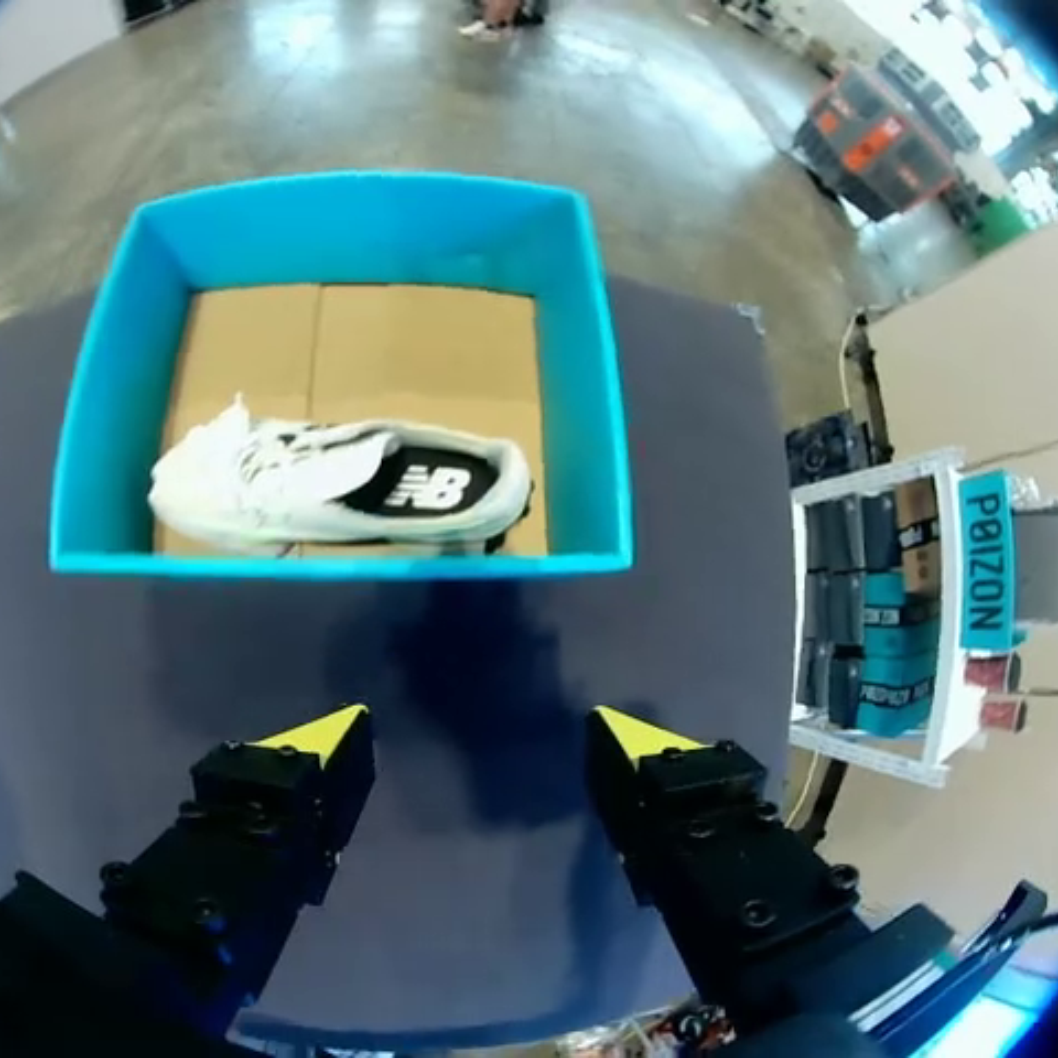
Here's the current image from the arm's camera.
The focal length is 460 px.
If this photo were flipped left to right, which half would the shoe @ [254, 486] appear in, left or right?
right
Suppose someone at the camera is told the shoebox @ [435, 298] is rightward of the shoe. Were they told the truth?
yes
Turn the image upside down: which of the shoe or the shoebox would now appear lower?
the shoebox
